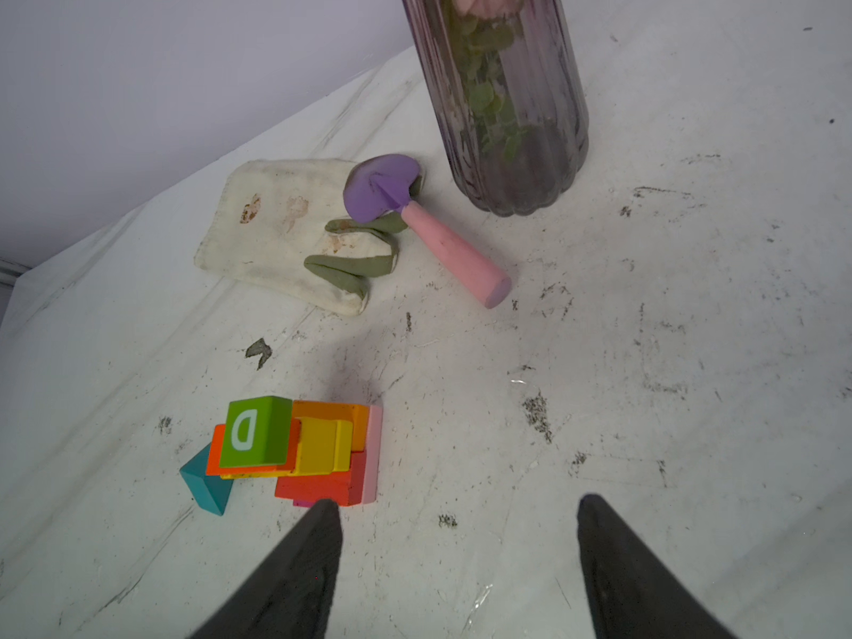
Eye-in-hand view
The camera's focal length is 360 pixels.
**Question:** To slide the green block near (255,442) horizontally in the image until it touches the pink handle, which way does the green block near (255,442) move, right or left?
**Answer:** right

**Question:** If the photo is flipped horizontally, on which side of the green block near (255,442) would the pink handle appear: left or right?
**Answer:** left

